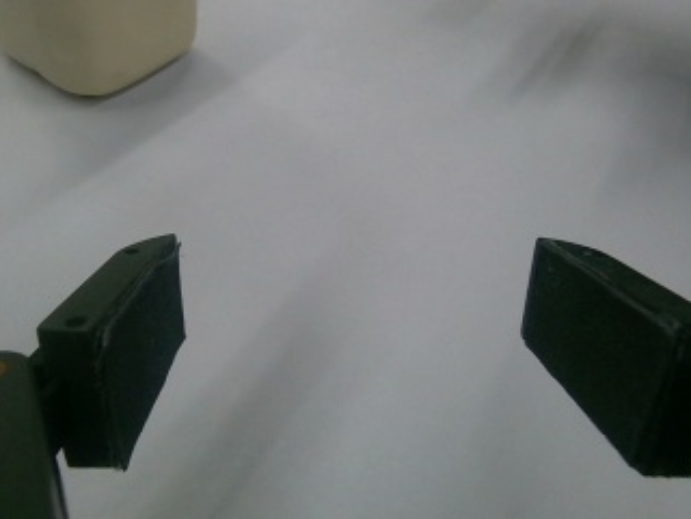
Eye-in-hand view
> Do you think the spot at (640,398) or the spot at (96,234) is closer to the camera?
spot at (640,398)
> I'd like the distance from the camera to the spot at (461,50). Use cm. Roughly is fine. Digits only.
31
> Depth of the spot at (471,474) from the viewer, in cm? Roughly is fine. Digits only.
16
> is the camera less than 40 cm away from the spot at (506,135)
Reply YES or NO.
YES
> Please give distance of the spot at (471,474) from the spot at (96,234). Use cm. Roughly is fine. Digits only.
16
> Camera-wise, the spot at (452,184) or the spot at (232,496), which is closer?
spot at (232,496)
> How far is the spot at (506,135) from the spot at (452,184), in cm? Roughly is fine. Digits only.
6
